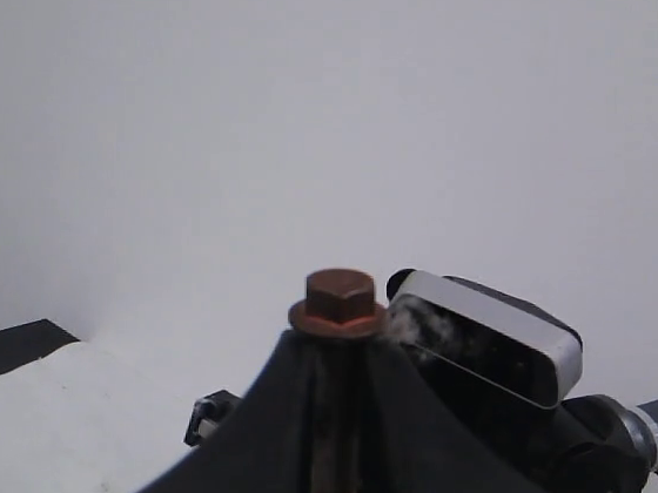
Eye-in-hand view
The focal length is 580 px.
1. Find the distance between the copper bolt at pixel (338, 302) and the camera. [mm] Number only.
105
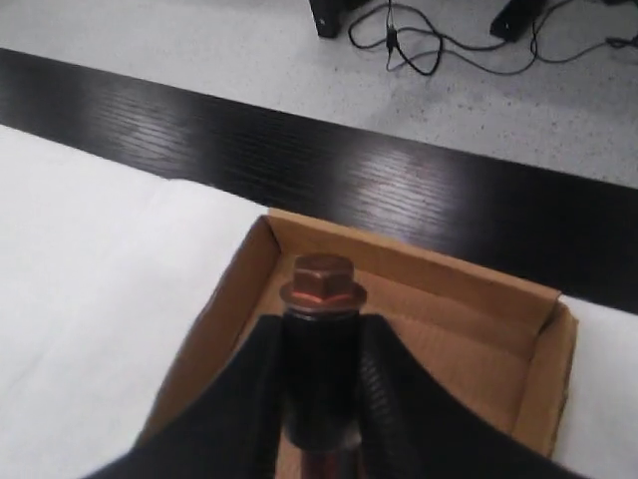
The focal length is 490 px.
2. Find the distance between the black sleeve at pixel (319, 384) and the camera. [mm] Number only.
105
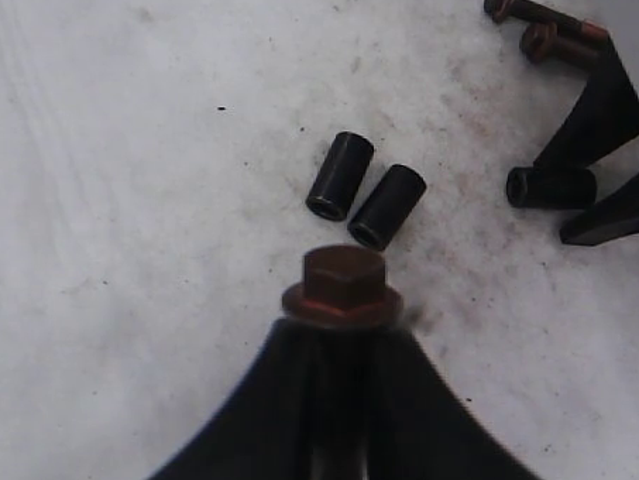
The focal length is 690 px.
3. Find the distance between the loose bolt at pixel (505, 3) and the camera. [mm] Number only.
322
